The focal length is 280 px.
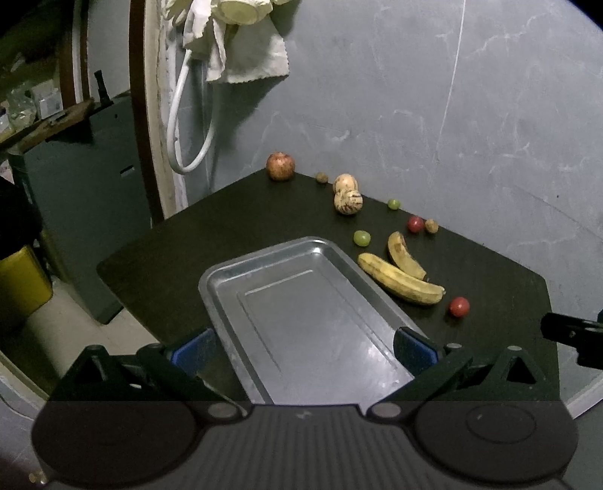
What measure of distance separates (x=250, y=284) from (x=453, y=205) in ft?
1.352

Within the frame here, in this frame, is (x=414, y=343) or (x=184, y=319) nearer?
(x=414, y=343)

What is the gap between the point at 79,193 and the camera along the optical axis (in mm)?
730

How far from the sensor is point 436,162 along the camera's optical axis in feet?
1.511

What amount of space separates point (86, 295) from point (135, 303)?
36.43 inches

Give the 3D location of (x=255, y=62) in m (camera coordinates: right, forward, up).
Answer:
(-0.103, 0.470, 0.419)

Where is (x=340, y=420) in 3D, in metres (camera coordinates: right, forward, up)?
(0.008, 0.054, -0.036)

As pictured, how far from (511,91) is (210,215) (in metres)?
0.579

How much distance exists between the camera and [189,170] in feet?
2.045

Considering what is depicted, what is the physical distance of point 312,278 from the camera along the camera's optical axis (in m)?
0.374

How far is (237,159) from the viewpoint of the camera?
0.710 meters

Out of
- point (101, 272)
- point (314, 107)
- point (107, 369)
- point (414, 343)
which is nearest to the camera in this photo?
point (107, 369)

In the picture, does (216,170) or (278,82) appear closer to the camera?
(278,82)

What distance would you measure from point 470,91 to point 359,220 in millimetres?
322

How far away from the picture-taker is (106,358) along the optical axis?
0.074 m

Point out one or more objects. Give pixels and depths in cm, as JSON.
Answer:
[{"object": "shallow metal tray", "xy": [302, 302], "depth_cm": 34.5}, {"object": "dark matte desk", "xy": [226, 222], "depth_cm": 45.5}]

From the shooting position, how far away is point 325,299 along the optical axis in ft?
1.146

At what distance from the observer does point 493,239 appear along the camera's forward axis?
0.473 metres
